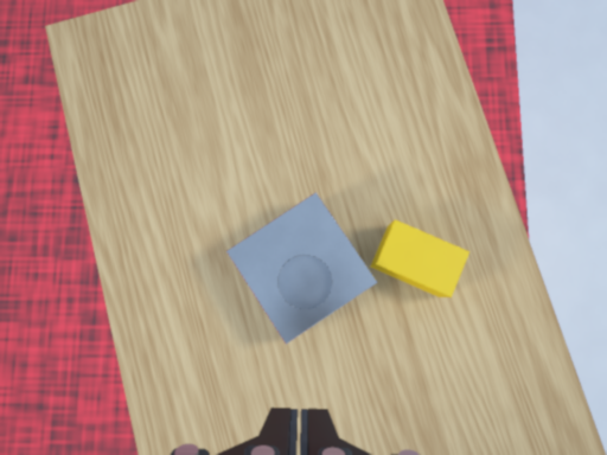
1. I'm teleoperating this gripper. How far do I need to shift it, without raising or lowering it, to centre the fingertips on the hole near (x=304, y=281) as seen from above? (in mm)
About 40 mm.
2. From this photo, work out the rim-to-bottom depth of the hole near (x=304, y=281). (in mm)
About 5 mm.
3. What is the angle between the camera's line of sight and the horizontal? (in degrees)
About 82°.
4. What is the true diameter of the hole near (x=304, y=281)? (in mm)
About 37 mm.
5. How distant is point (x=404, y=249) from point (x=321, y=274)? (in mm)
About 60 mm.
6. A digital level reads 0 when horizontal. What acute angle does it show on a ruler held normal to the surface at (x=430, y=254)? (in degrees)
About 90°.
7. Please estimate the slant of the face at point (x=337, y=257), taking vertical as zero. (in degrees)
About 90°.
